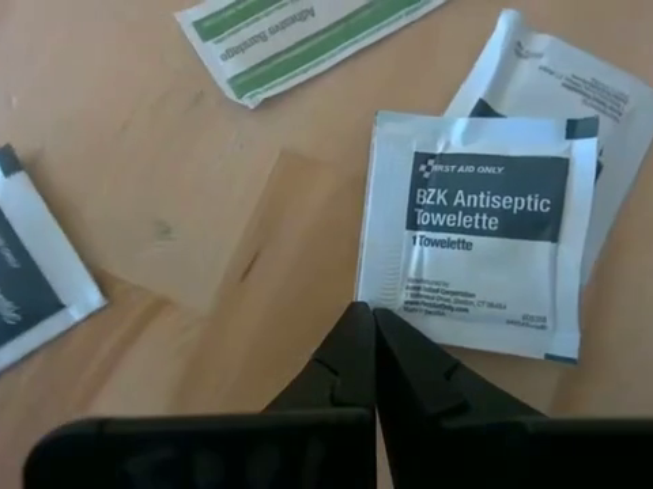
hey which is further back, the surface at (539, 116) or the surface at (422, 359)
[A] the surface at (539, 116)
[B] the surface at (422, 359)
A
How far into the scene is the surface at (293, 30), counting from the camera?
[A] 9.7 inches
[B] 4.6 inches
B
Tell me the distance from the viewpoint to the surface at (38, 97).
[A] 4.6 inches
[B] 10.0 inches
A
